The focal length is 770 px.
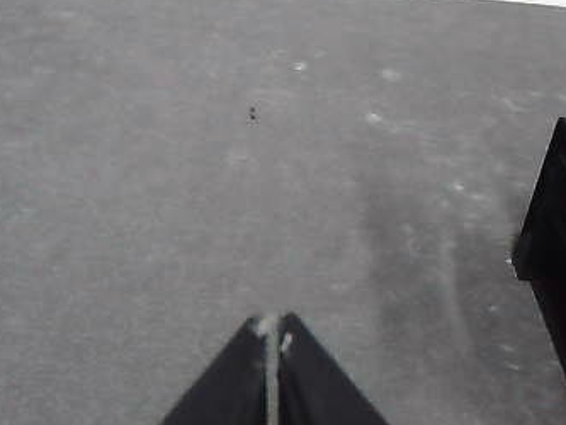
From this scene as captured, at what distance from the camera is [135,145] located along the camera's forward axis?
0.430 meters

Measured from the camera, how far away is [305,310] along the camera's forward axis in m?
0.328

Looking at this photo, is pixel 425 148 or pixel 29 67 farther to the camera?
pixel 29 67

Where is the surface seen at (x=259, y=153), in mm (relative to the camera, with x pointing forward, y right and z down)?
(433, -13, -33)

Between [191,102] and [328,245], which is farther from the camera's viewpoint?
[191,102]

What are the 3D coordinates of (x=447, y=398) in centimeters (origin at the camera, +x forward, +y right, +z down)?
(29.6, 6.1, 6.9)

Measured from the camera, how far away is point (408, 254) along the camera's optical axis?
368mm

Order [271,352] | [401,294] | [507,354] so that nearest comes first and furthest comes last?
[271,352] → [507,354] → [401,294]

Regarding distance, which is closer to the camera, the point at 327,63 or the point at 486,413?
the point at 486,413

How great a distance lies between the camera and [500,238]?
1.267 ft

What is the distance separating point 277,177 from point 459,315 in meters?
0.127

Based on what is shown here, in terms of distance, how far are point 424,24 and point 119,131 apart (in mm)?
313

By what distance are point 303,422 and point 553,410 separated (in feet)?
0.761

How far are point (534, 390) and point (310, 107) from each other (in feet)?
0.796

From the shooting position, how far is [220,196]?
0.395 meters

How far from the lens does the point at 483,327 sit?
331 mm

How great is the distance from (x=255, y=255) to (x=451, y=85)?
25.0 centimetres

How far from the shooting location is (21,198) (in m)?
0.377

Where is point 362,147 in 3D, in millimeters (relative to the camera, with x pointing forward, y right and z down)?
(453, 47, -39)

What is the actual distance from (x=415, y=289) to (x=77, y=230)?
15.7 centimetres

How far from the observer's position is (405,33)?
0.617 metres

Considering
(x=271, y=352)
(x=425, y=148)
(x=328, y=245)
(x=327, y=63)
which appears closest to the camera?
(x=271, y=352)

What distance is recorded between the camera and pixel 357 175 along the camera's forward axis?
42.4 centimetres
